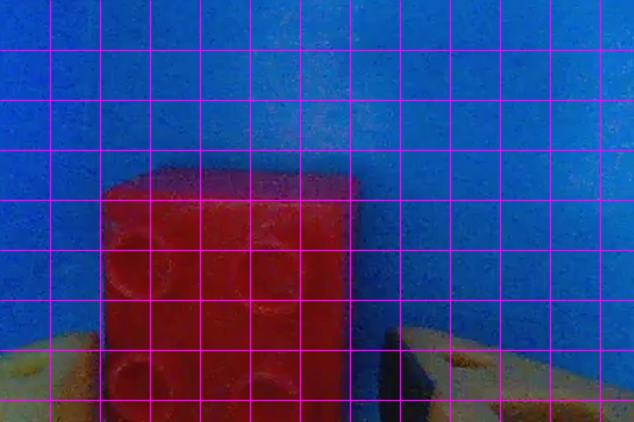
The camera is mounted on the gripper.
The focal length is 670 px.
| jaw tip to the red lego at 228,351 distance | 0.01 metres |
